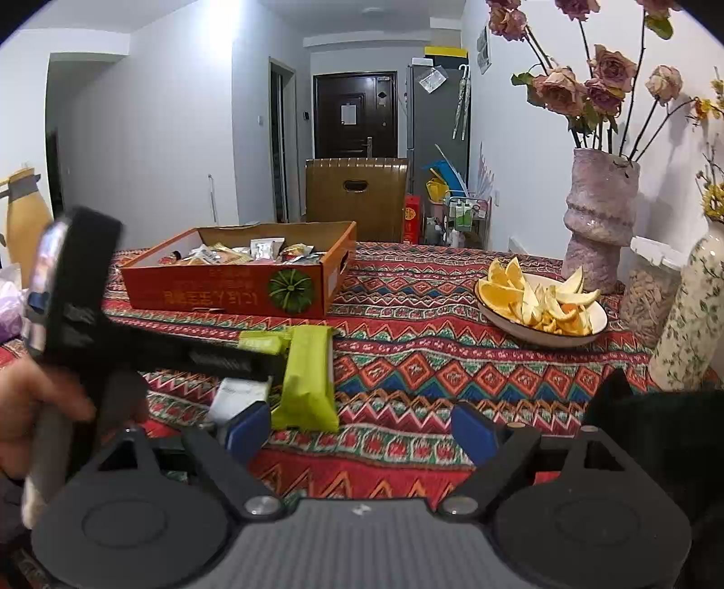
depth from camera for pixel <515, 272>
Round it. Tell me briefly.
Answer: About 0.42 m from the camera.
Which is closer: pixel <628, 430>, pixel <254, 103>? Tell me briefly.
Answer: Pixel <628, 430> sits closer.
How far is pixel <254, 103> to pixel <628, 430>? Round it. Tell me briefly.
Answer: Just about 3.48 m.
